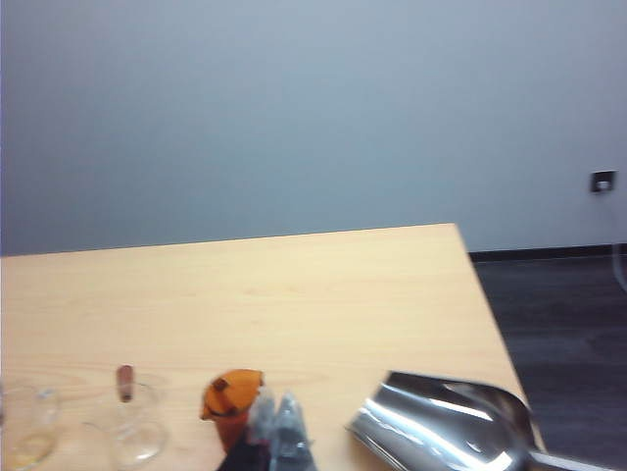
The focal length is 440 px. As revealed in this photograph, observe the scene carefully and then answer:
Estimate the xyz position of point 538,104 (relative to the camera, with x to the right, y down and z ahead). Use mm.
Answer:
(836, -493, 1709)

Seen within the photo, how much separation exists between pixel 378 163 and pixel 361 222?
273 mm

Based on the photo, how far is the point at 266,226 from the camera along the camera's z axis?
188.7cm

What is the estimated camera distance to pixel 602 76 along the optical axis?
64.67 inches

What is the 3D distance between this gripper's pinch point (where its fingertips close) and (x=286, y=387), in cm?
43.3

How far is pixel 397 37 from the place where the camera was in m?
1.63

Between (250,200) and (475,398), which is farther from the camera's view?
(250,200)

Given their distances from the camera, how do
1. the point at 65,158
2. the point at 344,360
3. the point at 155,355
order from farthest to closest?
the point at 65,158 → the point at 155,355 → the point at 344,360

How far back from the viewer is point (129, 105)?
1653 millimetres

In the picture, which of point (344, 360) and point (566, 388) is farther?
point (566, 388)

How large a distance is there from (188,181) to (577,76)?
1531 millimetres

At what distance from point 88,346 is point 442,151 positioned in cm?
152.4

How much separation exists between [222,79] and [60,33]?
0.57m

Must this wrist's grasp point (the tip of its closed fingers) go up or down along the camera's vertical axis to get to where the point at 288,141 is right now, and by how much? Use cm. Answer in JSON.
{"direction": "up", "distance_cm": 39.2}

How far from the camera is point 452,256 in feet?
2.34

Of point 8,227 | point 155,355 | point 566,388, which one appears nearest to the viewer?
point 155,355

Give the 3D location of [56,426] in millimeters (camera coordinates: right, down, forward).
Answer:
(-294, 215, 499)

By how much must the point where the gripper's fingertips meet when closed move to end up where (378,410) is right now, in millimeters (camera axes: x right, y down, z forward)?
(69, 140, 352)

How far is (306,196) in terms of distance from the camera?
1.83m

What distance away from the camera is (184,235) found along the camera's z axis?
1.92m

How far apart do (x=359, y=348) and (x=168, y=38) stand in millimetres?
1395

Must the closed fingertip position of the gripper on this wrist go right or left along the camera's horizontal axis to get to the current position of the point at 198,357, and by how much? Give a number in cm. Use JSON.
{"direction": "left", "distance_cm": 14.6}

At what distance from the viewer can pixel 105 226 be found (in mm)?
1930

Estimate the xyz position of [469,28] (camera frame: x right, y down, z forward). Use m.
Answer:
(0.538, -0.732, 1.602)

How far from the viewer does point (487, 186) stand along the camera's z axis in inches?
73.83

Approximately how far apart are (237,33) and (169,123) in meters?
0.42

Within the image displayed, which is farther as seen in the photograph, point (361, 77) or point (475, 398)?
point (361, 77)
